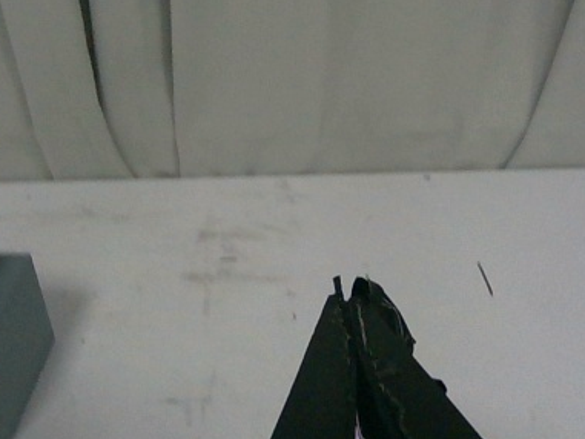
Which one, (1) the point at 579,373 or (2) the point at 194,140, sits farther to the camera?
(2) the point at 194,140

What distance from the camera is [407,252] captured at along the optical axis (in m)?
0.531

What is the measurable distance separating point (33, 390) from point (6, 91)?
0.277 m

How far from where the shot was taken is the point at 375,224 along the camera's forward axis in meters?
0.563

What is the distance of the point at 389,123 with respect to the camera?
0.583 meters

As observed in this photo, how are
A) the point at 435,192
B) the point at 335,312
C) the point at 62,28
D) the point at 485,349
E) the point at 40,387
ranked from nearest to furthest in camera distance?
the point at 335,312
the point at 40,387
the point at 485,349
the point at 62,28
the point at 435,192

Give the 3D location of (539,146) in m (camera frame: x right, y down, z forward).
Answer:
(0.247, -0.074, 0.615)

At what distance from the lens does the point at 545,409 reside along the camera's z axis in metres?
0.402

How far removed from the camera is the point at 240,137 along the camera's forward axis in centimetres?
58.5

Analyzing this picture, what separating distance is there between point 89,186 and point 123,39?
174 mm

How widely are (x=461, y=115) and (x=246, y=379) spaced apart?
12.82 inches

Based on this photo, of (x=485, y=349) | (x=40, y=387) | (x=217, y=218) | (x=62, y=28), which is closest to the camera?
(x=40, y=387)

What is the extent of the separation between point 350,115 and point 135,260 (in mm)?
236

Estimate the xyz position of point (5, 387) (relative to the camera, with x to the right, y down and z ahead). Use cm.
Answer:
(-17.1, 10.0, 36.6)

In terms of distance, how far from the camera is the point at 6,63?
514 millimetres

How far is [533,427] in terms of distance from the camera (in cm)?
39.1

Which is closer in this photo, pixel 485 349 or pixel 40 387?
pixel 40 387

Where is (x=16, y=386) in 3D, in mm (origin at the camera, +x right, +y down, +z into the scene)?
(-171, 103, 380)

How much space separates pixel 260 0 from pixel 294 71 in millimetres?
73

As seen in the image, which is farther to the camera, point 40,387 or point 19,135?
point 19,135

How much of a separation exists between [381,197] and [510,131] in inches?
5.61

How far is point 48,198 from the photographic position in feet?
1.941

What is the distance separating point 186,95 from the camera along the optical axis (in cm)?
54.5
